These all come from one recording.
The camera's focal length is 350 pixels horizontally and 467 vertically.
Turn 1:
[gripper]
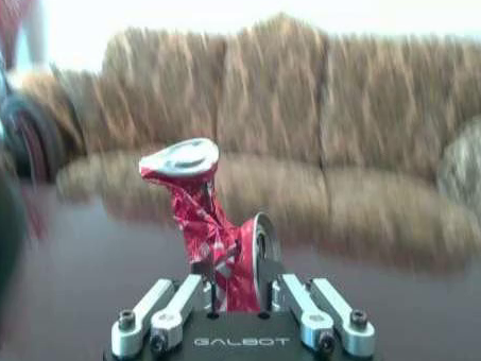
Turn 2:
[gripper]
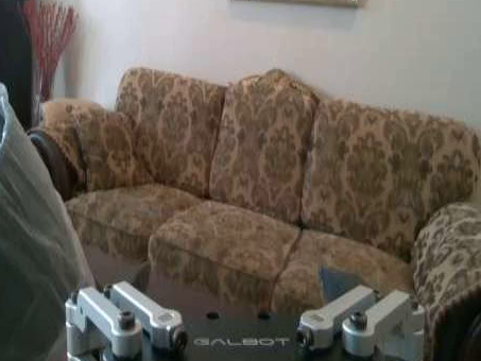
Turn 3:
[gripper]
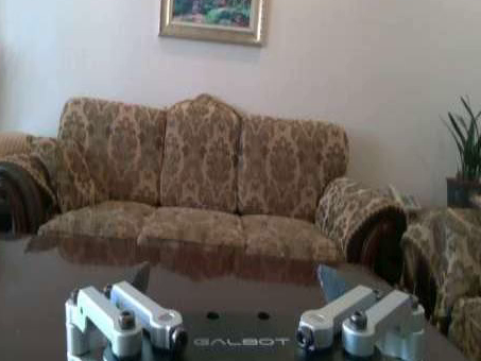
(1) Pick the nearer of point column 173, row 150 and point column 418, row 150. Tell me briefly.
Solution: Point column 173, row 150 is closest.
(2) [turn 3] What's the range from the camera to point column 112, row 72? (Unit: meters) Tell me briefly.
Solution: The camera is 2.54 m from point column 112, row 72.
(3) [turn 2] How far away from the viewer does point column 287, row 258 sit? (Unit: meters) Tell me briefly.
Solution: Roughly 1.47 m from the viewpoint.
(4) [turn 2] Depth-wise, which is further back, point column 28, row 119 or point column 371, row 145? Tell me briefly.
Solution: The farther one is point column 28, row 119.
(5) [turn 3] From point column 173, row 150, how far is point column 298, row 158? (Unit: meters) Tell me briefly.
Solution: Roughly 0.85 m in a straight line.
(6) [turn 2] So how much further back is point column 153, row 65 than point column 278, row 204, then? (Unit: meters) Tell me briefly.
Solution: 0.53 m.
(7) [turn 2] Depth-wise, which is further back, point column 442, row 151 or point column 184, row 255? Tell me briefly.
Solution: Point column 442, row 151 lies farther out.
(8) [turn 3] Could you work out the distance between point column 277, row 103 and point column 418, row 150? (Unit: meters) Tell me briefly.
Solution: Around 1.10 m, point to point.
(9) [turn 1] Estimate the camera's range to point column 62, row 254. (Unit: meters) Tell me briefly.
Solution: Around 0.66 m.
